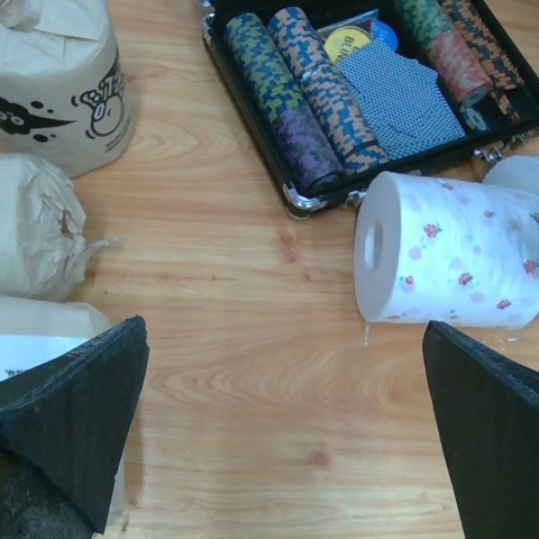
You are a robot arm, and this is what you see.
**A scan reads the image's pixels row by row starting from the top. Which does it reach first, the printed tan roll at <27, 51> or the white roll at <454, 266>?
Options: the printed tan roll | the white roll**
the printed tan roll

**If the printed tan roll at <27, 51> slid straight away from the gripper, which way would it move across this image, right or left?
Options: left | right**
left

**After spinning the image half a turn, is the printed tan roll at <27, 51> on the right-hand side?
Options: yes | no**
yes

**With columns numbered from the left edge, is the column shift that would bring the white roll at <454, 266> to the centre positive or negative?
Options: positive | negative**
negative

